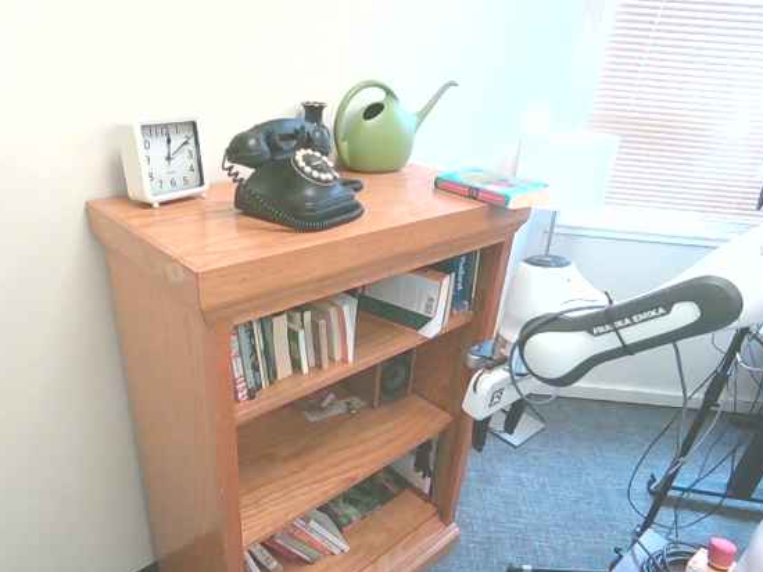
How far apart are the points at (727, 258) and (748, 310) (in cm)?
5.9
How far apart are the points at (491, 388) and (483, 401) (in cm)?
2.5
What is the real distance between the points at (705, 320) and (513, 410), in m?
0.420
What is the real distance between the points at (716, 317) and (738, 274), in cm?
5.0
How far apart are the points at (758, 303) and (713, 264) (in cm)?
5.8
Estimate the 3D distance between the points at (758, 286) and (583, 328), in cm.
17.5
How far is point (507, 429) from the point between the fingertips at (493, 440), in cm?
4.0
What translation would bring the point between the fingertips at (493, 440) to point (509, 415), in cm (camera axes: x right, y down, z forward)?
3.2, -4.3, 0.6
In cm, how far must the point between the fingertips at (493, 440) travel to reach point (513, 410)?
6.5
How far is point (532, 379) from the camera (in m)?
0.933
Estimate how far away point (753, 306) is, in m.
0.590
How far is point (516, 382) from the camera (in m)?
0.907
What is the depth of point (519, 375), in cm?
88.2
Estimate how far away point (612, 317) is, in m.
0.661
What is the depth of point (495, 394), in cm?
87.5
